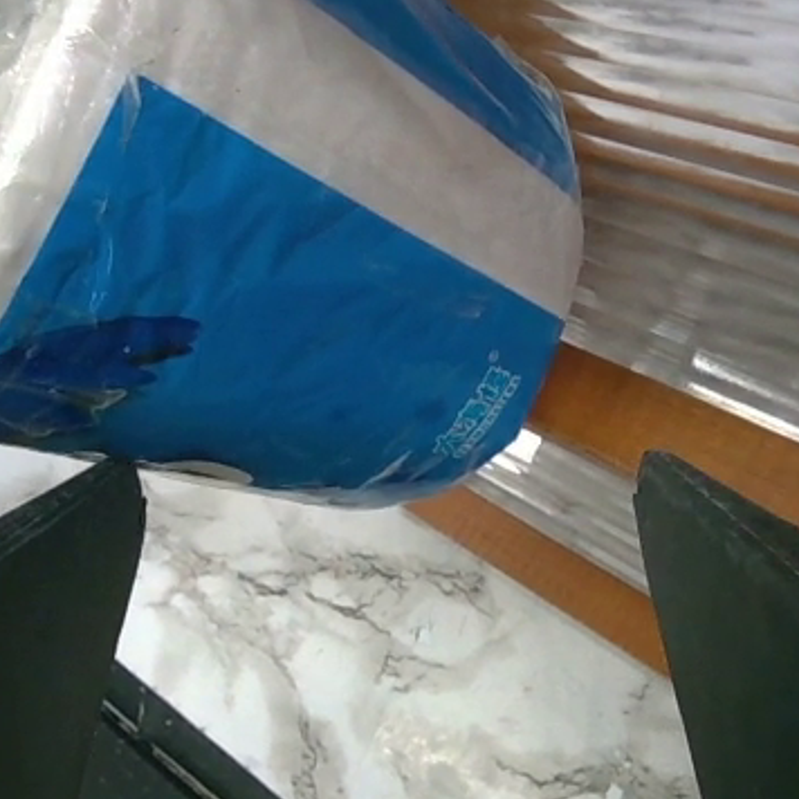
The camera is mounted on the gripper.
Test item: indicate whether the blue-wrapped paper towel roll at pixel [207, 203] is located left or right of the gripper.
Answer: Left.
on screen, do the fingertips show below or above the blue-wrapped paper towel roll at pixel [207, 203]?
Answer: Below.
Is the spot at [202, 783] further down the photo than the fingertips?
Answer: Yes.
